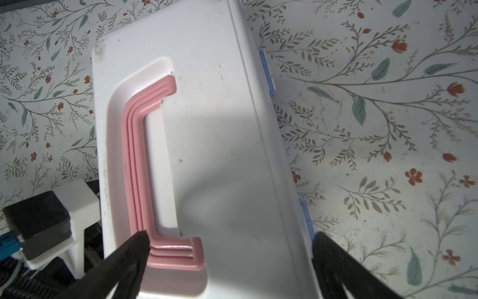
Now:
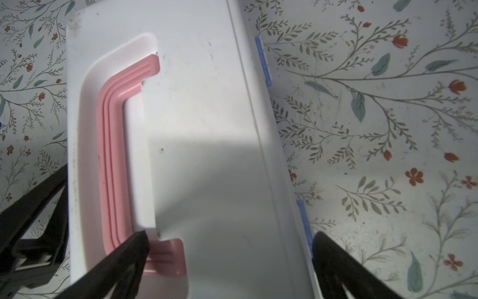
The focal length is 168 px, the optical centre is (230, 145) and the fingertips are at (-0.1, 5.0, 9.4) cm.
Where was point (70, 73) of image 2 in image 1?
[96, 93]
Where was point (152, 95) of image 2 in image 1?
[171, 112]
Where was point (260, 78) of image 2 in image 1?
[265, 94]
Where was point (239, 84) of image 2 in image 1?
[247, 103]
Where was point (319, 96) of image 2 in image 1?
[321, 100]
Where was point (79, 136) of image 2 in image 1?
[108, 149]
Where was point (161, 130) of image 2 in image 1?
[179, 144]
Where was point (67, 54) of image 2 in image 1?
[93, 75]
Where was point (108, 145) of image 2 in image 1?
[134, 156]
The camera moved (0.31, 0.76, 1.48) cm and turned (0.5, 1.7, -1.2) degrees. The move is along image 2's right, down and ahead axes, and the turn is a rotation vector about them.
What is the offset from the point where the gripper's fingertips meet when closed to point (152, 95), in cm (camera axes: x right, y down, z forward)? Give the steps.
Match in image 1: (171, 112)
Lens distortion: small
With the camera's turn undone = (171, 112) rotated by (-0.5, -1.7, 1.2) degrees = (166, 112)
Parallax in y = 112 - 95 = 17 px
Pixels from centre = 112 - 145 = -33 px
Depth = (focal length * move down - pixels from centre * move ahead) / parallax = (168 * 0.76 - (-33) * 1.48) / 17 = (127.68 - (-48.84)) / 17 = 176.52 / 17 = 10.4 cm
Right of the camera: about -4.8 cm
Down from the camera: about -2.9 cm
Offset = (right, down, depth) - fingertips = (-4.8, -2.9, 10.4) - (-0.1, 5.0, 9.4) = (-4.7, -7.9, 1.0) cm
Between the fingers? no
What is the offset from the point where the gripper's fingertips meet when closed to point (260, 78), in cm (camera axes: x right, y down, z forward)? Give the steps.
Match in image 1: (265, 94)
Lens distortion: small
With the camera's turn undone = (265, 94) rotated by (-0.5, -1.7, 1.2) degrees = (261, 97)
Parallax in y = 97 - 78 = 19 px
Pixels from centre = 97 - 145 = -48 px
Depth = (focal length * move down - pixels from centre * move ahead) / parallax = (168 * 0.76 - (-48) * 1.48) / 19 = (127.68 - (-71.04)) / 19 = 198.72 / 19 = 10.5 cm
Right of the camera: about 1.9 cm
Down from the camera: about -4.0 cm
Offset = (right, down, depth) - fingertips = (1.9, -4.0, 10.5) - (-0.1, 5.0, 9.4) = (2.0, -9.0, 1.1) cm
Between the fingers? no
